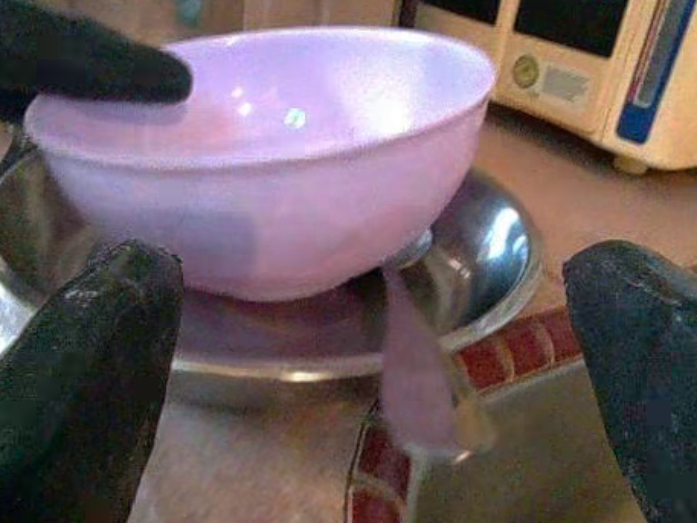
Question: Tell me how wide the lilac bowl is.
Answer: 0.11 metres.

